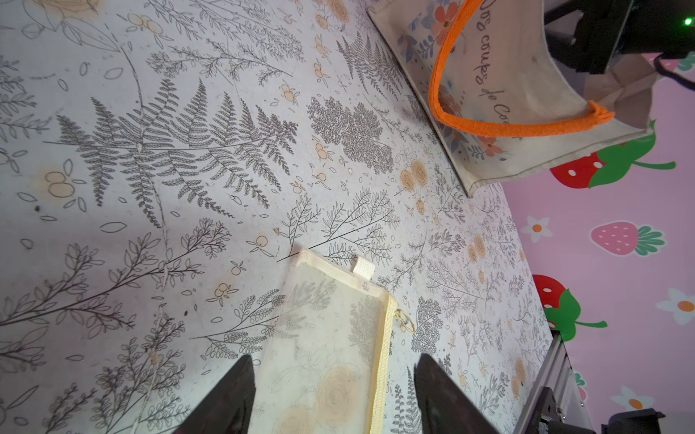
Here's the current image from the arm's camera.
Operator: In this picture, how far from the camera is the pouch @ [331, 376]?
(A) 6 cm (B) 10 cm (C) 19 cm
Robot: C
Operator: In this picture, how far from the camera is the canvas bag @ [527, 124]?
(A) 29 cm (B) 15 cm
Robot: A
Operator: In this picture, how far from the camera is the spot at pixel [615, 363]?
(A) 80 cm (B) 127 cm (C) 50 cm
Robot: C
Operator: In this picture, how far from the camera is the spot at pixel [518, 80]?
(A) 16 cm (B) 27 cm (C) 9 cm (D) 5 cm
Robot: B
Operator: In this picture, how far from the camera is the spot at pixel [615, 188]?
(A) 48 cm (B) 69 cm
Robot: A
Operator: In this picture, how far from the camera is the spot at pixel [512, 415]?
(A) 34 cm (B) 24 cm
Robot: A
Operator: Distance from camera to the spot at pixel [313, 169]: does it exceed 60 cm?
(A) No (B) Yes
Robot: A
